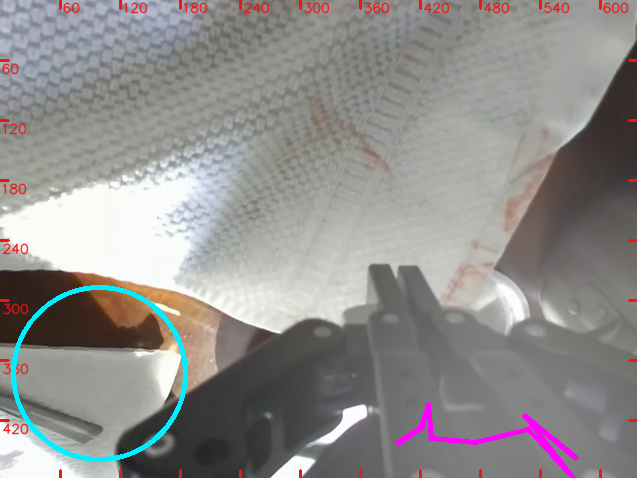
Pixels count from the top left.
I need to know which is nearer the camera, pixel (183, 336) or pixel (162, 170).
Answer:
pixel (162, 170)
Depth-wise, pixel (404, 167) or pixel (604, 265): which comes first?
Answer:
pixel (404, 167)
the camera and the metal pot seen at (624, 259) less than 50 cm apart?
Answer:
yes
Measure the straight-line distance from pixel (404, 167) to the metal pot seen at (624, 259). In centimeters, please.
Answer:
12.4
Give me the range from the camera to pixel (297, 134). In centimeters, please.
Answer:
19.3
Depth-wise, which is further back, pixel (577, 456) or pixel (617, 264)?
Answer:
pixel (617, 264)
